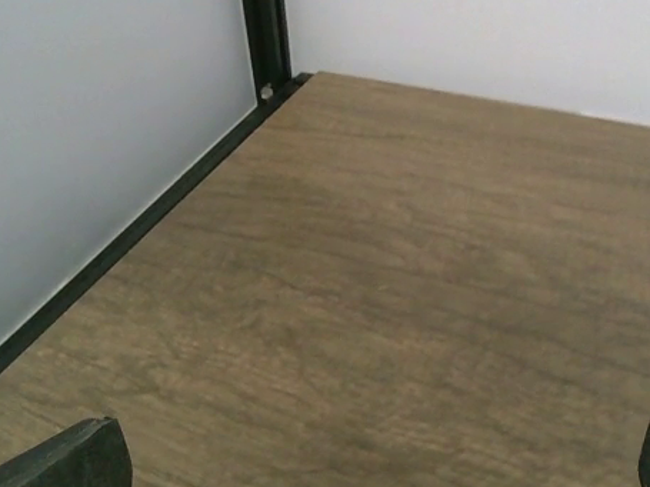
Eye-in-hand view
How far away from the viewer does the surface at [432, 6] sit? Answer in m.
0.479 metres
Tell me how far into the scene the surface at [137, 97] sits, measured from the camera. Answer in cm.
42.8 centimetres
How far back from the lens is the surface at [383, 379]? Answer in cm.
26.4 centimetres
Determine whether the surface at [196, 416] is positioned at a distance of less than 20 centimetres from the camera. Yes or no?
No
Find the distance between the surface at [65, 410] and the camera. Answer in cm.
26.4 centimetres
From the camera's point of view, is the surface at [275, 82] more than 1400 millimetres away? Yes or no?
No
